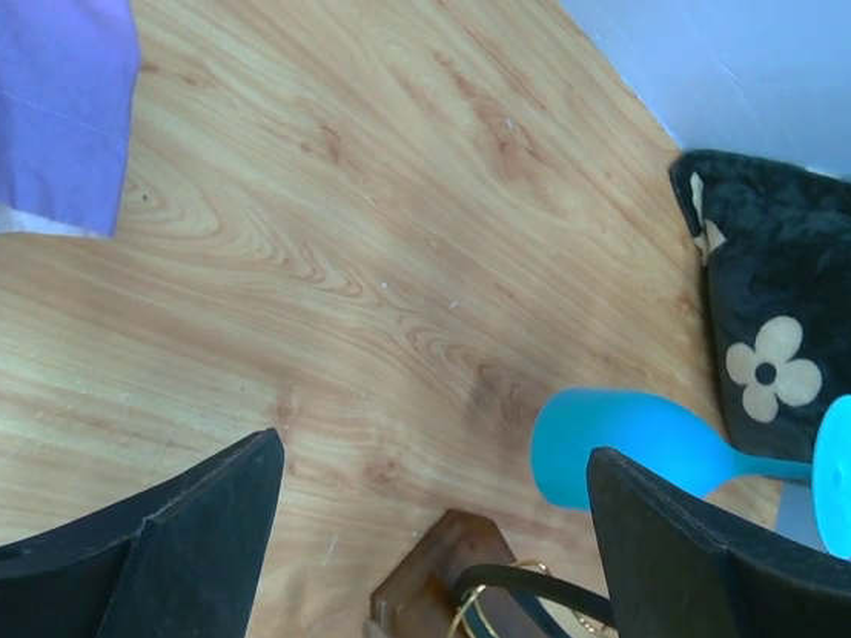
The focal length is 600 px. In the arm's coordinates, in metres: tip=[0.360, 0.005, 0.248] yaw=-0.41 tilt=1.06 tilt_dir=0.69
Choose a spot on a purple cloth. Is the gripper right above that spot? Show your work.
Purple cloth: at (33, 76)
Where the gripper would land: (170, 407)
Error right in the picture ≈ -0.073 m
Error up in the picture ≈ 0.146 m
Picture right, in the arm's axes = (cos(yaw), sin(yaw)) = (cos(-0.41), sin(-0.41)) = (0.917, -0.399)
Picture up, in the arm's axes = (-sin(yaw), cos(yaw)) = (0.399, 0.917)
Move = error right · picture right + error up · picture up = -0.073 · (0.917, -0.399) + 0.146 · (0.399, 0.917) = (-0.009, 0.163) m
New position = tip + move = (0.360, 0.005) + (-0.009, 0.163) = (0.351, 0.168) m
Length of the move = √((-0.009)² + 0.163²) = 0.163 m
Lined up (within 0.02 m)? 0.163 ≥ 0.02, so no
